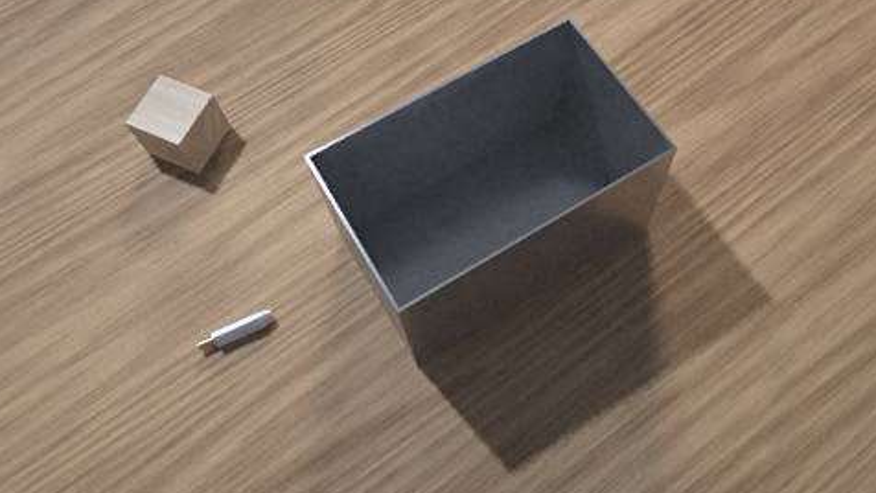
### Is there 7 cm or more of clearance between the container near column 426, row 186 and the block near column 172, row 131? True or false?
True.

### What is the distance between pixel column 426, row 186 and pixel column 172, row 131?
17 cm.

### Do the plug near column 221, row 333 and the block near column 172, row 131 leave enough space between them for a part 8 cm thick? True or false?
True.

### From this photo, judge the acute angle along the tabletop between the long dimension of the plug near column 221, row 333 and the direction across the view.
24 deg.

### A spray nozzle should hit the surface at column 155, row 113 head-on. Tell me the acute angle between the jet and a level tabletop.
90 deg.

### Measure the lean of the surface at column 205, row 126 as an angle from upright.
1 deg.

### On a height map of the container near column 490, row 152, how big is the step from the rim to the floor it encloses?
11 cm.

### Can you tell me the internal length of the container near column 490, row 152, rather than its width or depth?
18 cm.

